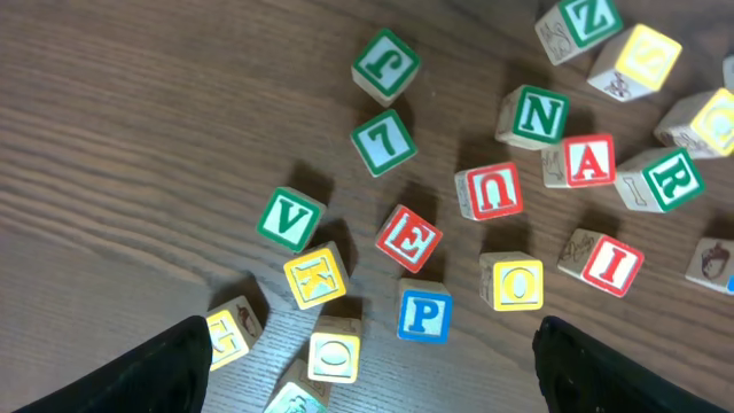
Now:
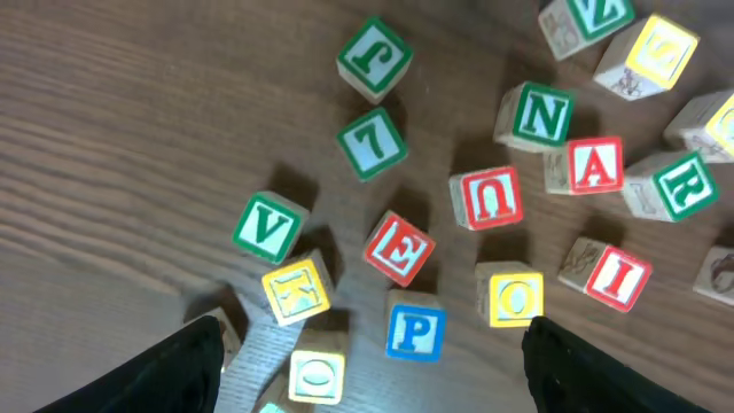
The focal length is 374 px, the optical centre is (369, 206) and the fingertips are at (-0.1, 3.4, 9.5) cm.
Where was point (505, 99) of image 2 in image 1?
[505, 101]
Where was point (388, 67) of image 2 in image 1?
[398, 72]
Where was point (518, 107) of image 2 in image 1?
[517, 108]
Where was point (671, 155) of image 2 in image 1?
[660, 151]
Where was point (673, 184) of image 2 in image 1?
[662, 177]
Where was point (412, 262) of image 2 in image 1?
[421, 250]
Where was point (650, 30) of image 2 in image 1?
[637, 38]
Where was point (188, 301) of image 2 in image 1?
[214, 289]
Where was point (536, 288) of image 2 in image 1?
[536, 274]
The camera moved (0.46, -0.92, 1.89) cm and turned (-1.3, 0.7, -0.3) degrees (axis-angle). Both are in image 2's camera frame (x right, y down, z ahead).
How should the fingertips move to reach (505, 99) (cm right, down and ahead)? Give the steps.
Match in image 1: (505, 101)
Lens distortion: small
Corrected for the turn = (505, 101) rotated by (1.3, -0.7, 0.3) degrees = (501, 93)
Parallax in y = 93 - 99 = -6 px, too small to triangulate
Depth by eye: about 22.0 cm
Right of the camera = (x - centre x) * depth / focal length = (505 - 369) * 22.0 / 374 = 8.0 cm
Down from the camera = (y - centre y) * depth / focal length = (99 - 206) * 22.0 / 374 = -6.3 cm
From the fingertips = (right, down, depth) - fingertips = (8.0, -6.3, 22.0) - (-0.1, 3.4, 9.5) = (8.1, -9.7, 12.5) cm
Between the fingers? no
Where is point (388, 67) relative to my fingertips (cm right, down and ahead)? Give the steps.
Match in image 1: (398, 72)
Lens distortion: small
Corrected for the turn = (398, 72) rotated by (1.3, -0.7, 0.3) degrees = (394, 63)
Parallax in x = 394 - 388 = 6 px, too small to triangulate
Depth by eye: about 19.5 cm
Right of the camera = (x - centre x) * depth / focal length = (388 - 369) * 19.5 / 374 = 1.0 cm
Down from the camera = (y - centre y) * depth / focal length = (67 - 206) * 19.5 / 374 = -7.2 cm
From the fingertips = (right, down, depth) - fingertips = (1.0, -7.2, 19.5) - (-0.1, 3.4, 9.5) = (1.1, -10.6, 10.0) cm
Between the fingers? no
